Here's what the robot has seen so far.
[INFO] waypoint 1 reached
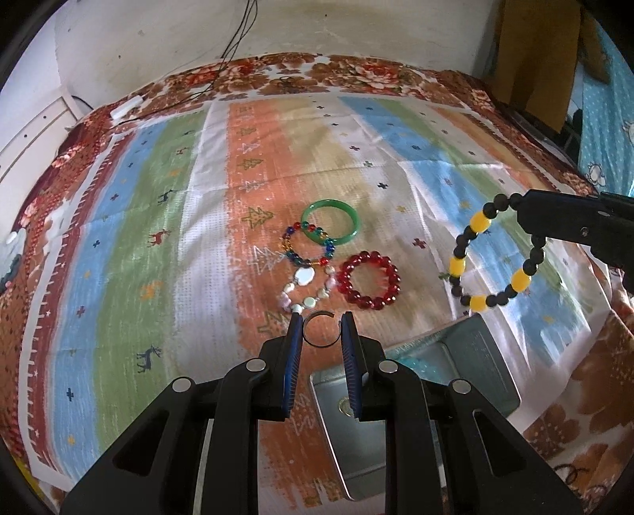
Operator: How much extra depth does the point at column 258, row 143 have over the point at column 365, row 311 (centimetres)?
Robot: approx. 18.0 centimeters
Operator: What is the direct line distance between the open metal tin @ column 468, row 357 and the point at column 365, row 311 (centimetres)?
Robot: approx. 10.9 centimeters
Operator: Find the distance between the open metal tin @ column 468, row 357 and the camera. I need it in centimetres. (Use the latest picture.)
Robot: approx. 17.1 centimeters
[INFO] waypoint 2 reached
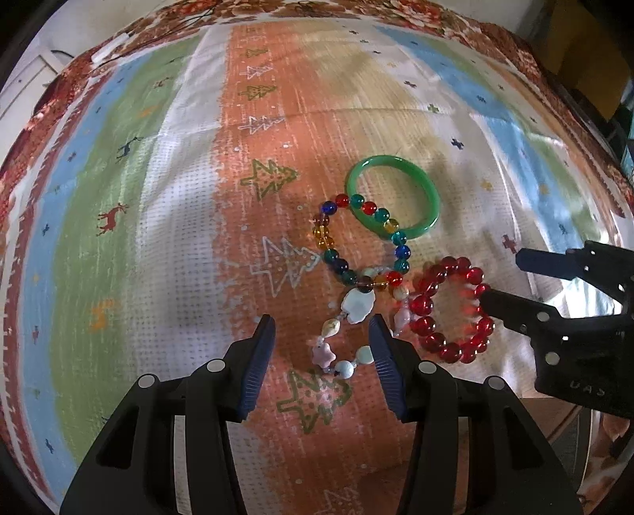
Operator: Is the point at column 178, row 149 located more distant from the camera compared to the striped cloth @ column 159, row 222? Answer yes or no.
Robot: yes
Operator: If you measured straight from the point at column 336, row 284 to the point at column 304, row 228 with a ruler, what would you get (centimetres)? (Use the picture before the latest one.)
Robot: approx. 8.1 centimeters
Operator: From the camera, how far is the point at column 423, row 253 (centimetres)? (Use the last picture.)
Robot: approx. 15.6 centimeters
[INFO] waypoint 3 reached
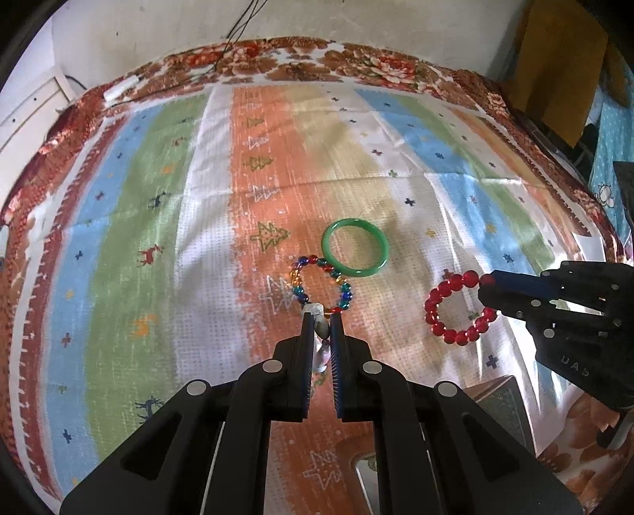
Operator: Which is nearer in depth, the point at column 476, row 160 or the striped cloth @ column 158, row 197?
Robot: the striped cloth @ column 158, row 197
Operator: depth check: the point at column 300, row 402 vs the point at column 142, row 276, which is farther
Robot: the point at column 142, row 276
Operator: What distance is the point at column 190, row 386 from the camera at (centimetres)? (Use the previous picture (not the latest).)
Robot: approx. 6.2 centimeters
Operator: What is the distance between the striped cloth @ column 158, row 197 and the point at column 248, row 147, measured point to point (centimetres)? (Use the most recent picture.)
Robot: approx. 15.7 centimeters
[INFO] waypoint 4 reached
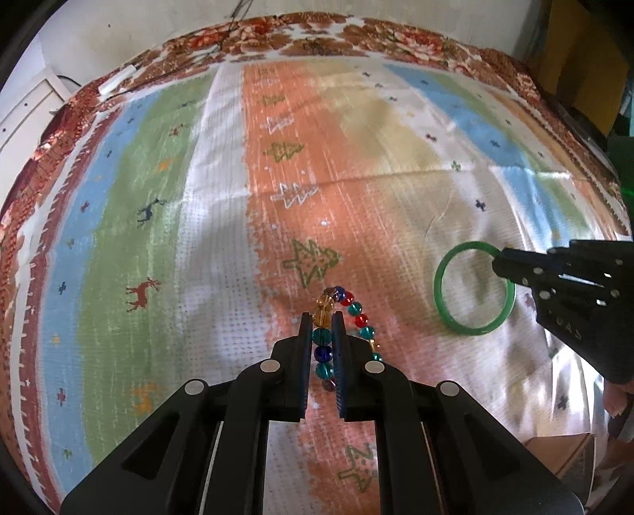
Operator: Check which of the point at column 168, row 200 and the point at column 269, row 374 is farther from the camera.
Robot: the point at column 168, row 200
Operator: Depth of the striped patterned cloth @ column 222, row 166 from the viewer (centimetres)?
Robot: approx. 22.3 centimeters
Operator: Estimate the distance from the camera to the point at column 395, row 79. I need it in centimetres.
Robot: approx. 36.8 centimeters
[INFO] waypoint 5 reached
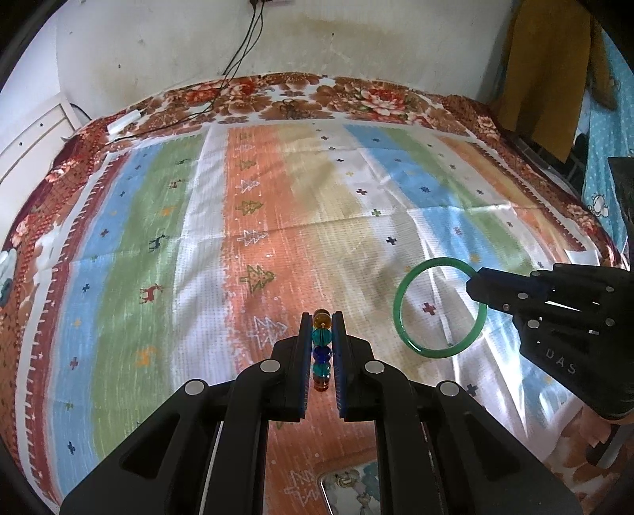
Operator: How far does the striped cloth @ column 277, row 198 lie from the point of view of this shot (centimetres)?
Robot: approx. 37.7 centimeters
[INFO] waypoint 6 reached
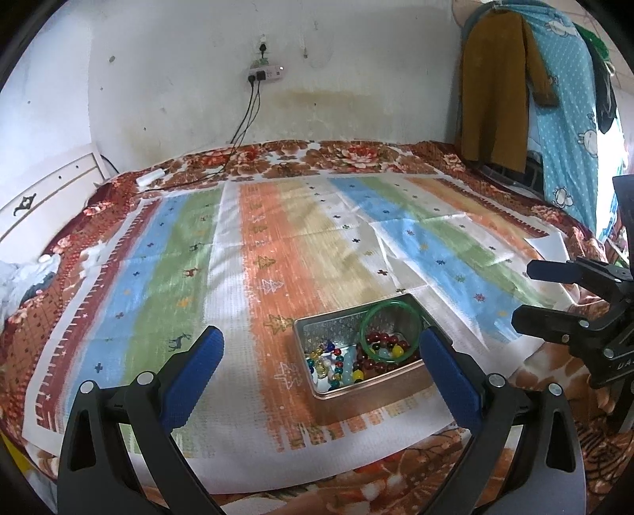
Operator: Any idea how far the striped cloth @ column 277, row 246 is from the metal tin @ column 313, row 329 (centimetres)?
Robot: approx. 26.5 centimeters
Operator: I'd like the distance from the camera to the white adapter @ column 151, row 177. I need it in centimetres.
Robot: approx. 85.6 centimeters
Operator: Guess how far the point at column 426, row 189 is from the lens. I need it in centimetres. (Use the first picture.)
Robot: approx. 35.8 centimeters
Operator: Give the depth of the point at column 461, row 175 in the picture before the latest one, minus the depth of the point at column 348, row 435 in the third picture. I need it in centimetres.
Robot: 36.4 centimeters
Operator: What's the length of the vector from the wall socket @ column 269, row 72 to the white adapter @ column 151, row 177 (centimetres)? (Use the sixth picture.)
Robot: approx. 71.6 centimeters
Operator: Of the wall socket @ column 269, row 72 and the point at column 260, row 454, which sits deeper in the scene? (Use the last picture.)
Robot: the wall socket @ column 269, row 72
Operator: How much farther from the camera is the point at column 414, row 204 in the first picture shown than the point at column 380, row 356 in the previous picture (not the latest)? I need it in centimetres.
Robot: 9.9 centimeters
